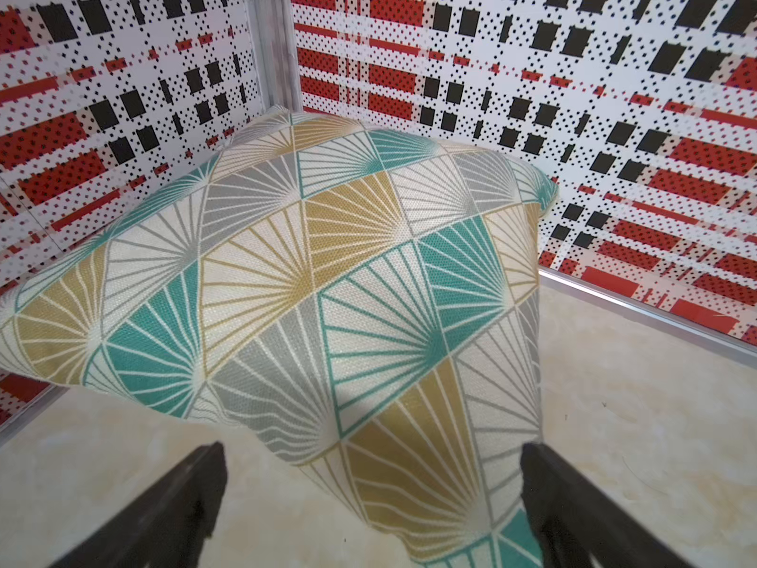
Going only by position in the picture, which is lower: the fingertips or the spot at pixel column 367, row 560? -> The spot at pixel column 367, row 560.
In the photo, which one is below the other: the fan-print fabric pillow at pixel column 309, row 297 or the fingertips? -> The fingertips.
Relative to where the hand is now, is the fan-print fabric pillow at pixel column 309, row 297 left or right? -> Left.
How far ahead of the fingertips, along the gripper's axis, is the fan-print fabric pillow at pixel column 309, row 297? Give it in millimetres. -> 97mm.
